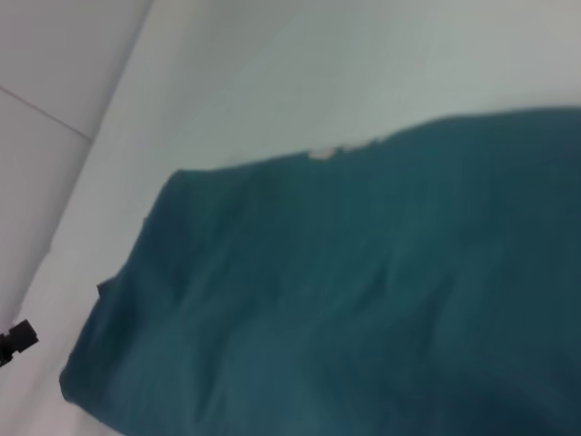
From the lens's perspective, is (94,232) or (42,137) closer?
(94,232)

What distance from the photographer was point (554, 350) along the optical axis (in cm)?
27.3

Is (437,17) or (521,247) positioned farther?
(437,17)

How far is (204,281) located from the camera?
539 mm

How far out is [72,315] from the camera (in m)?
0.763

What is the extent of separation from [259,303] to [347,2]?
0.967ft

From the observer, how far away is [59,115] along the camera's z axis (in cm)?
106.0

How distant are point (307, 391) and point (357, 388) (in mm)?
40

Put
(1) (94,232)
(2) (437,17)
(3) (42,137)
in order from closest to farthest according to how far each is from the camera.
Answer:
(2) (437,17) → (1) (94,232) → (3) (42,137)

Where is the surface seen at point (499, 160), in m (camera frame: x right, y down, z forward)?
(0.113, -0.031, 0.348)

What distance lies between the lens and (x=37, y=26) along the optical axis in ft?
3.468

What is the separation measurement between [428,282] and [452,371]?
0.179ft

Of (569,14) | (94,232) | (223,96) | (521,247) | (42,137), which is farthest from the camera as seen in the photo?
(42,137)

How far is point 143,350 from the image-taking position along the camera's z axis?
0.553 metres

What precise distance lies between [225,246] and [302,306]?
0.140 meters

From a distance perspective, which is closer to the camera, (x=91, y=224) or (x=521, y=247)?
(x=521, y=247)

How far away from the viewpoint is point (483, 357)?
298 mm

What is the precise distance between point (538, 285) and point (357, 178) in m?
0.173

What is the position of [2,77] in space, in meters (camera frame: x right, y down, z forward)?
(-0.437, -0.214, 1.008)

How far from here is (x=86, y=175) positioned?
3.304 feet

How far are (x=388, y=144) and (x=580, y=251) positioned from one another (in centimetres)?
17.4

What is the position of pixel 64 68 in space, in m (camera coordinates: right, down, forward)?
(-0.369, -0.246, 1.079)

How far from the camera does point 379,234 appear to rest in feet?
1.302
